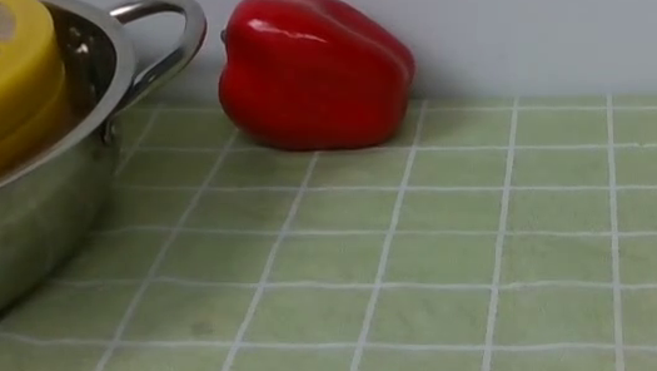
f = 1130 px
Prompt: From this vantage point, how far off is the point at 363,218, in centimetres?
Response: Its depth is about 50.7 centimetres.

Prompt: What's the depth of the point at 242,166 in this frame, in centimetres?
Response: 56.8 centimetres from the camera.

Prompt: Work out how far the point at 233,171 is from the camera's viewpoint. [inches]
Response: Looks like 22.2 inches.

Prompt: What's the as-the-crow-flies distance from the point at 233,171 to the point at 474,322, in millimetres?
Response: About 182 millimetres apart.

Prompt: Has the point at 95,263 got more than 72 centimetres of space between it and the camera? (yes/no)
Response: no

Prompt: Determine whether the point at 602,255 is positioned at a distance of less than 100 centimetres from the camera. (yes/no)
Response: yes

